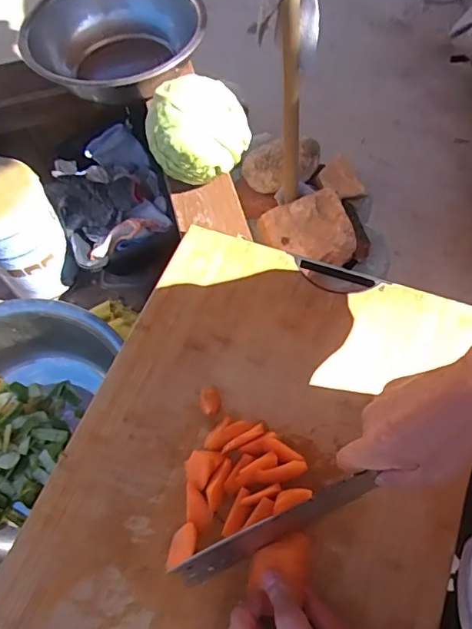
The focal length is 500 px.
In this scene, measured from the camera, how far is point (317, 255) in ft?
3.192

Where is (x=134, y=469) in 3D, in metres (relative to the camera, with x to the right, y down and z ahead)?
(-0.094, 0.144, 0.461)

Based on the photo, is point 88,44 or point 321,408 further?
point 88,44

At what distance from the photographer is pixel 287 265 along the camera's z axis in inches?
21.89

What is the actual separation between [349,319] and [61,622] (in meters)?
0.373

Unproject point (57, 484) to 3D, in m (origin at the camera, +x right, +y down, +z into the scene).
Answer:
(-0.165, 0.158, 0.460)

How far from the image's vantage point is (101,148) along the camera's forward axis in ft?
2.760

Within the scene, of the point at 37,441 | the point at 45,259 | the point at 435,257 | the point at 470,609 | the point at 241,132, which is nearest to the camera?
the point at 470,609

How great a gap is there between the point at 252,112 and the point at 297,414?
145.4 cm

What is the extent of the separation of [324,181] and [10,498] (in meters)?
0.859

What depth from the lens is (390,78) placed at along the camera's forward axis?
1906 mm

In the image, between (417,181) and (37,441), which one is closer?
(37,441)

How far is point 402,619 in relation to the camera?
382 millimetres

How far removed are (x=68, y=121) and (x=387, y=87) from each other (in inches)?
56.97

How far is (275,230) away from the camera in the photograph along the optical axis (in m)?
1.012

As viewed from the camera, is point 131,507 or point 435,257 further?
point 435,257

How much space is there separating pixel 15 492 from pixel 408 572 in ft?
1.635

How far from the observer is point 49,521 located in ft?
1.463

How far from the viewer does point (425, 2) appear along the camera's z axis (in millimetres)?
2084

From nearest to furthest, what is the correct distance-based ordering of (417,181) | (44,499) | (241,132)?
(44,499), (241,132), (417,181)

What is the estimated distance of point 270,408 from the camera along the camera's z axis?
0.478 metres

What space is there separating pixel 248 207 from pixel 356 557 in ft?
2.786

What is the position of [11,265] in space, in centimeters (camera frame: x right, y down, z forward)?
(-31.7, -6.9, 72.6)
